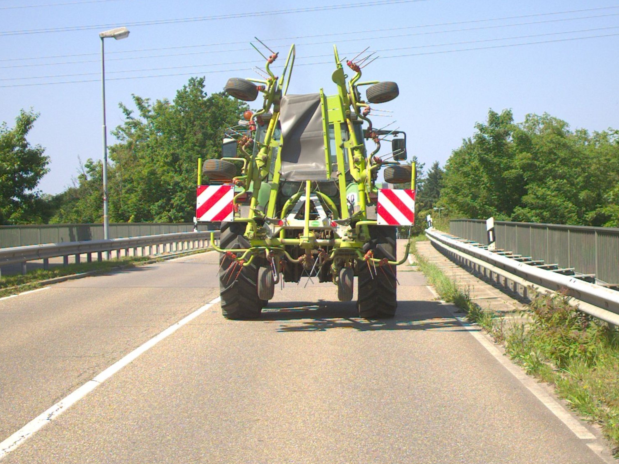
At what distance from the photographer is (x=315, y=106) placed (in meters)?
15.9

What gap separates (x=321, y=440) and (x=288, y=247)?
25.1ft

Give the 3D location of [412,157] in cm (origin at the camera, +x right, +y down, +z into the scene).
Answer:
(121, -88, 1667)

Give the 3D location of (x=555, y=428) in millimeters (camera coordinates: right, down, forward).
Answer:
(1621, 1289, 9351)

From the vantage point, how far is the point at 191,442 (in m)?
8.88

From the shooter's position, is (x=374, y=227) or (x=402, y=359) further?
(x=374, y=227)

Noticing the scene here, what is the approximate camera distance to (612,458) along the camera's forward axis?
27.1ft

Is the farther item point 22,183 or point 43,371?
point 22,183

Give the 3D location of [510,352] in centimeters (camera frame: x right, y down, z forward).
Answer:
(199, 119, 1406)

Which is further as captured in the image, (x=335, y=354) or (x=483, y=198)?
(x=483, y=198)

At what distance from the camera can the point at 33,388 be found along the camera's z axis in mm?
11233

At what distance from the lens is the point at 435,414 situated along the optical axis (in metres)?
9.95

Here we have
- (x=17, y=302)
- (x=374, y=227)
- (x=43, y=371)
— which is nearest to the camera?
(x=43, y=371)

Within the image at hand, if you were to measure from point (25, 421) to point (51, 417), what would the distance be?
0.99 ft

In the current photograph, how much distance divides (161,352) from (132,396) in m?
3.04

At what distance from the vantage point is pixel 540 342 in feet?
44.0

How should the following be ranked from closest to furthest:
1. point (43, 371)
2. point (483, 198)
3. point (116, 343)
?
point (43, 371) < point (116, 343) < point (483, 198)

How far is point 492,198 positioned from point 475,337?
46064 mm

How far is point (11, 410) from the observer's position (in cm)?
1010

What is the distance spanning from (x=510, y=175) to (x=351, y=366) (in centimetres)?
4869

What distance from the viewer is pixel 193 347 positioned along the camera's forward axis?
47.5 ft

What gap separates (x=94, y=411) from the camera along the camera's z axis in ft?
33.3

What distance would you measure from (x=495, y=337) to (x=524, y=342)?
206 cm
